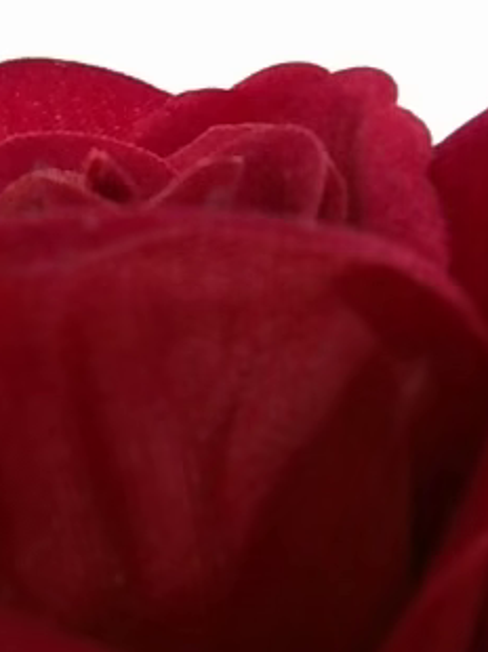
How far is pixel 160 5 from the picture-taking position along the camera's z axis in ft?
0.851

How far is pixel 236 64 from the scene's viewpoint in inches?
10.57

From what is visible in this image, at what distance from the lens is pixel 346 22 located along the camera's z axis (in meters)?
0.275

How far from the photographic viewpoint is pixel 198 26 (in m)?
0.263

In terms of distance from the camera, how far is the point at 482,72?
290 mm

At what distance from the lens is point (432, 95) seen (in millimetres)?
287

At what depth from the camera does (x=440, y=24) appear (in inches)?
11.16
